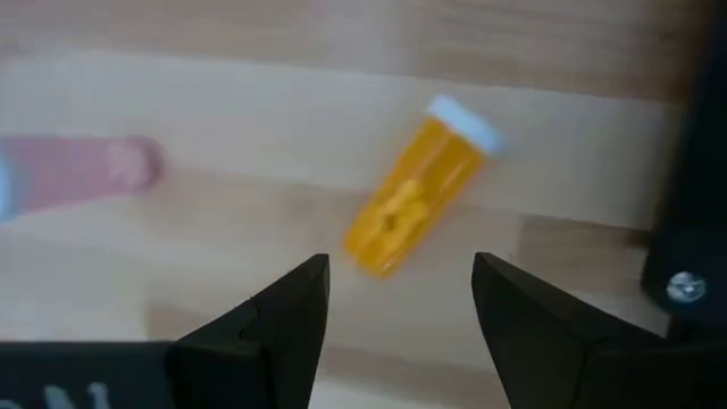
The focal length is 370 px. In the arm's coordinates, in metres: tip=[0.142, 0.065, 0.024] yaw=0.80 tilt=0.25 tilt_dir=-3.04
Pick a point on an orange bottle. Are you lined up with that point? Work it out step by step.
Orange bottle: at (419, 186)
Spot straight below the gripper: (413, 239)
Error right in the picture ≈ 0.002 m
Error up in the picture ≈ 0.020 m
Picture right, in the arm's axes = (cos(yaw), sin(yaw)) = (cos(0.80), sin(0.80)) = (0.697, 0.717)
Picture up, in the arm's axes = (-sin(yaw), cos(yaw)) = (-0.717, 0.697)
Move = error right · picture right + error up · picture up = 0.002 · (0.697, 0.717) + 0.020 · (-0.717, 0.697) = (-0.013, 0.015) m
Goal = tip + move = (0.142, 0.065) + (-0.013, 0.015) = (0.129, 0.080) m
Distance to move = √((-0.013)² + 0.015²) = 0.01985 m
Lined up (within 0.02 m)? 0.01985 < 0.02, so yes
